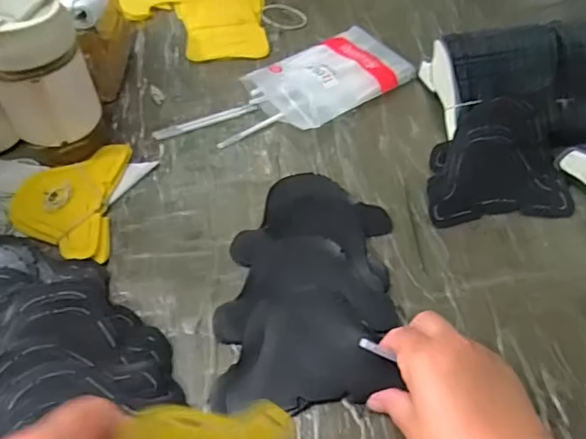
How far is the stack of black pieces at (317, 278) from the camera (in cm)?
42.7
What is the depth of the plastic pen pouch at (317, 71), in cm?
58.7
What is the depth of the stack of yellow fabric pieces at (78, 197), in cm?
48.0
